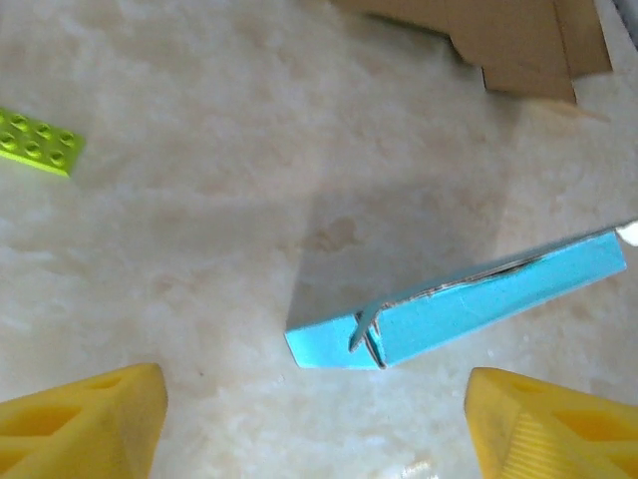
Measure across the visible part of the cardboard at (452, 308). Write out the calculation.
Actual span ≈ 23.1 cm
Endpoints: (297, 363), (621, 250)
Span in the image = √((621 − 297)² + (363 − 250)²) = 343 px
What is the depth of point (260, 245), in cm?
31.6
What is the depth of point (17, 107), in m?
0.29
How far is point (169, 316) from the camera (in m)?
0.28
